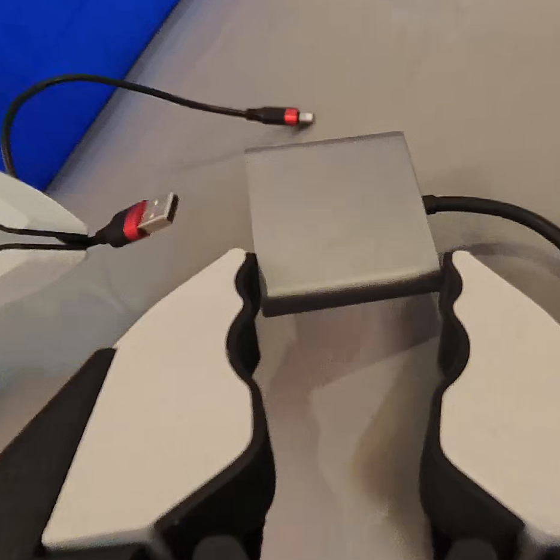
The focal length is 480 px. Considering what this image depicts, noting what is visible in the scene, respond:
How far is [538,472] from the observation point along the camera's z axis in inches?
2.50

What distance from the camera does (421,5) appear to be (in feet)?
0.763

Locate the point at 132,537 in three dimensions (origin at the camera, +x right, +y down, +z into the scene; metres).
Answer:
(-0.018, 0.033, 0.064)

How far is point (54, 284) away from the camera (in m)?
0.338

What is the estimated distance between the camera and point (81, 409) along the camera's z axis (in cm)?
8.3

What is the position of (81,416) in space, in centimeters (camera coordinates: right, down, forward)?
(-3.1, 2.2, 8.2)

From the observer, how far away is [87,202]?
1.184 feet

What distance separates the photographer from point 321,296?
0.133 meters

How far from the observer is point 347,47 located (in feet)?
0.837

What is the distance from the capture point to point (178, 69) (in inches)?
14.29

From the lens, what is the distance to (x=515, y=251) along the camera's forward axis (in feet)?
0.499
